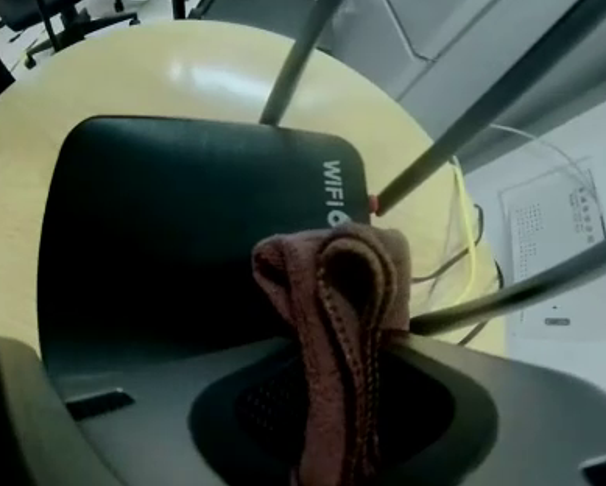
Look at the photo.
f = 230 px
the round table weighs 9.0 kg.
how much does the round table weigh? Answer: the round table weighs 9.0 kg.
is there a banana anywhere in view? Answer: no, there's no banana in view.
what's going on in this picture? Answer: a reddish-brown cloth is held at the gripper over a black wifi router with antennas, which sits on a round yellowish table.
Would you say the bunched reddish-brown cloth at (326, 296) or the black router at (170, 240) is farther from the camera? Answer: the black router
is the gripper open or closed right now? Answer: it looks closed on the cloth.
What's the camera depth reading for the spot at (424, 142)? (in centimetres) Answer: approximately 21.7 centimetres
